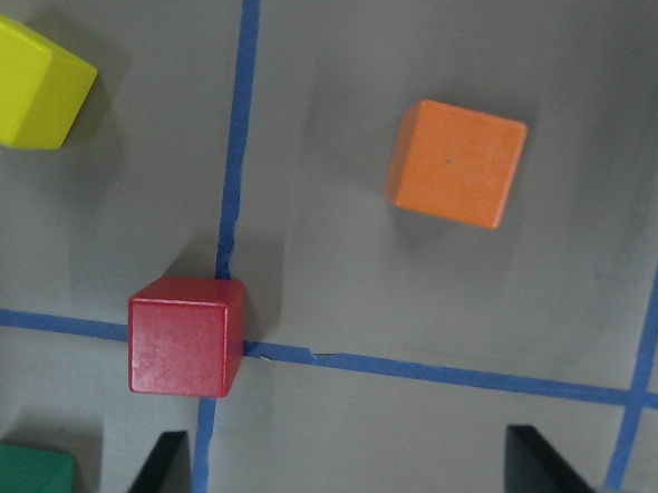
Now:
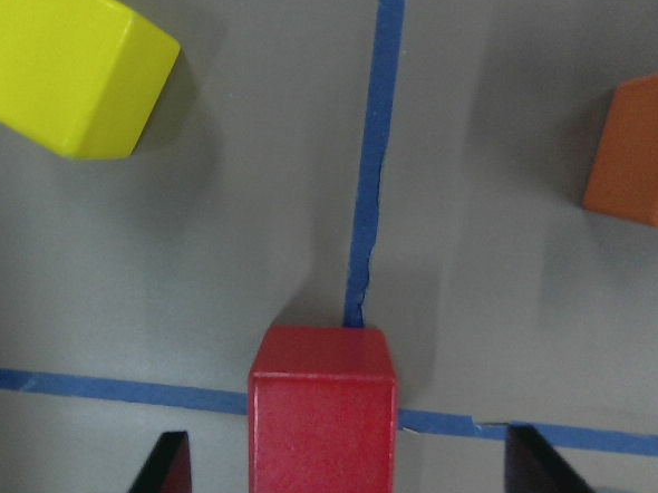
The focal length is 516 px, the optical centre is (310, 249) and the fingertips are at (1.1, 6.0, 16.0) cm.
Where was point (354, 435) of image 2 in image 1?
[201, 344]
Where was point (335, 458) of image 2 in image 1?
[188, 360]
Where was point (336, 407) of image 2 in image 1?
[189, 324]
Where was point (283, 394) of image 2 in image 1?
[152, 314]
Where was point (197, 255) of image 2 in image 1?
[109, 223]
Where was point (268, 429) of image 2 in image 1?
[141, 339]
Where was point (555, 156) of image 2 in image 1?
[363, 160]
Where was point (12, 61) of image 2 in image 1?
out of view
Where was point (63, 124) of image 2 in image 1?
[4, 123]
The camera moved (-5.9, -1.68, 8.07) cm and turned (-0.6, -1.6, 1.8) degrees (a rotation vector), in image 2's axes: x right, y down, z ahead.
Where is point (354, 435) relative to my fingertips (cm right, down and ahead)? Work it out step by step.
In image 1: (201, 344)
Lens distortion: small
Without the rotation = (201, 344) rotated by (0.6, 1.6, -1.8) degrees = (219, 341)
Shift in x = 219 - 354 = -135 px
Pixels from centre = 219 - 310 = -91 px
Depth = (focal length · move right - pixels from centre · move ahead) / shift = (516 · (-5.9) - (-91) · 8.07) / (-135) = (-3044.4 - (-734.37)) / (-135) = -2310.03 / (-135) = 17.1 cm
Right of the camera = (x - centre x) · depth / focal length = (354 - 310) · 17.1 / 516 = 1.5 cm
Down from the camera = (y - centre y) · depth / focal length = (435 - 249) · 17.1 / 516 = 6.2 cm
From the fingertips = (right, down, depth) - fingertips = (1.5, 6.2, 17.1) - (1.1, 6.0, 16.0) = (0.4, 0.2, 1.1) cm
Between the fingers? maybe
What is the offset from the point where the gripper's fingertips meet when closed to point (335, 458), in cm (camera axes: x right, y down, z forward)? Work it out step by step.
In image 1: (188, 360)
Lens distortion: small
Without the rotation = (188, 360) rotated by (0.6, 1.6, -1.8) degrees = (207, 357)
Shift in x = 207 - 335 = -128 px
Pixels from centre = 207 - 310 = -103 px
Depth = (focal length · move right - pixels from centre · move ahead) / shift = (516 · (-5.9) - (-103) · 8.07) / (-128) = (-3044.4 - (-831.21)) / (-128) = -2213.19 / (-128) = 17.3 cm
Right of the camera = (x - centre x) · depth / focal length = (335 - 310) · 17.3 / 516 = 0.8 cm
Down from the camera = (y - centre y) · depth / focal length = (458 - 249) · 17.3 / 516 = 7.0 cm
From the fingertips = (right, down, depth) - fingertips = (0.8, 7.0, 17.3) - (1.1, 6.0, 16.0) = (-0.3, 1.0, 1.3) cm
Between the fingers? maybe
